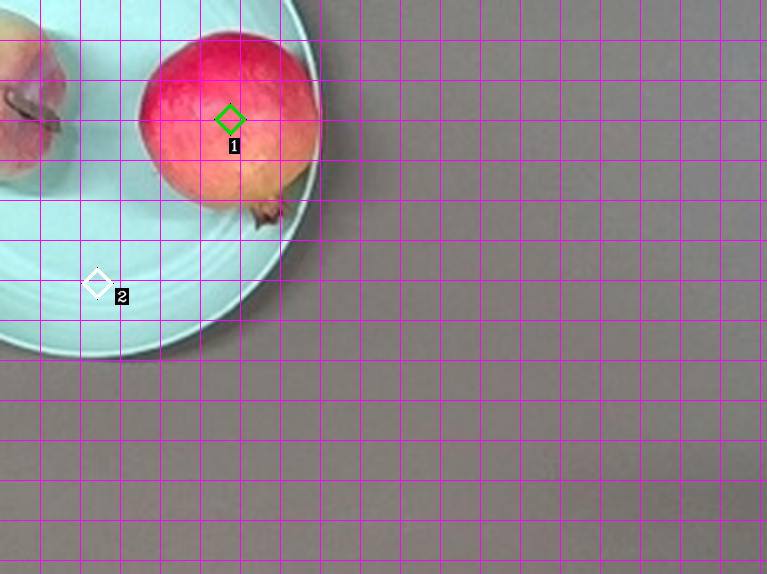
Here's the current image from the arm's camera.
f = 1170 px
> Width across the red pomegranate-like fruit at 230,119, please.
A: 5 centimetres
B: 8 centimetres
B
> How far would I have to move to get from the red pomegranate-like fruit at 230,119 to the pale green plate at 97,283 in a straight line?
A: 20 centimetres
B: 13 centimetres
B
